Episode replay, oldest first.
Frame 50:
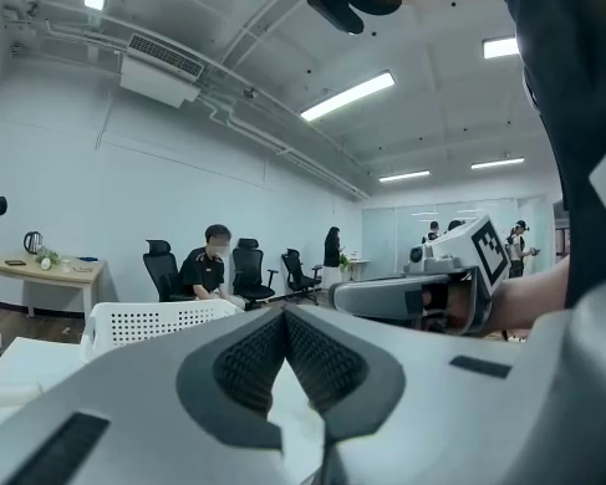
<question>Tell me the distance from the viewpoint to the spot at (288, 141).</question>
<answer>about 10.8 feet</answer>
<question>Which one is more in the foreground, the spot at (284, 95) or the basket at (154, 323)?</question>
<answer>the basket at (154, 323)</answer>
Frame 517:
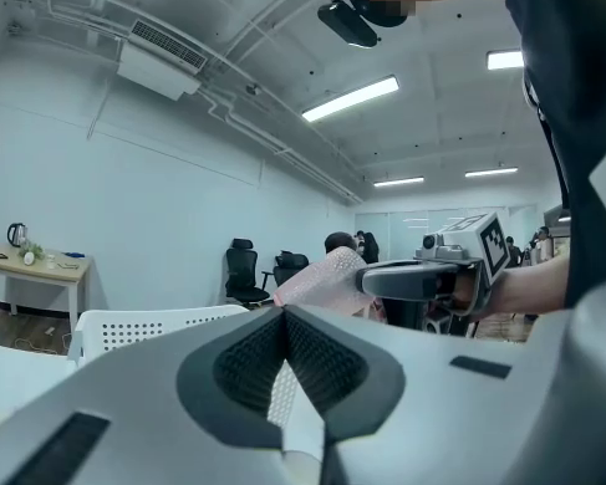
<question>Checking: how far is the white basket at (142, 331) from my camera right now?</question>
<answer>about 1.0 feet</answer>
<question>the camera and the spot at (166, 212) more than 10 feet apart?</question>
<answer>no</answer>
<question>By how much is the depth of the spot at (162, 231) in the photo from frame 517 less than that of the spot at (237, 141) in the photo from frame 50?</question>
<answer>2.6 feet</answer>
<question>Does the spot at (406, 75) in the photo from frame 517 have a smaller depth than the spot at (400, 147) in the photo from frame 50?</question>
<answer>yes</answer>
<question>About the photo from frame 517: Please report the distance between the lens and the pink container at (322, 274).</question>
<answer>about 0.7 feet</answer>
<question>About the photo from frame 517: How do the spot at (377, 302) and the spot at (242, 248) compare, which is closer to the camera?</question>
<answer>the spot at (377, 302)</answer>
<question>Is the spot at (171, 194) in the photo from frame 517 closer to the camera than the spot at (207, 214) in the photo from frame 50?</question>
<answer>yes</answer>
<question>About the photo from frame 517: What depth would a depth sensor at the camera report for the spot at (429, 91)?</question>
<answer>about 7.4 feet</answer>
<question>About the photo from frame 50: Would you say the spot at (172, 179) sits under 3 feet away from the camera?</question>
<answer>no</answer>
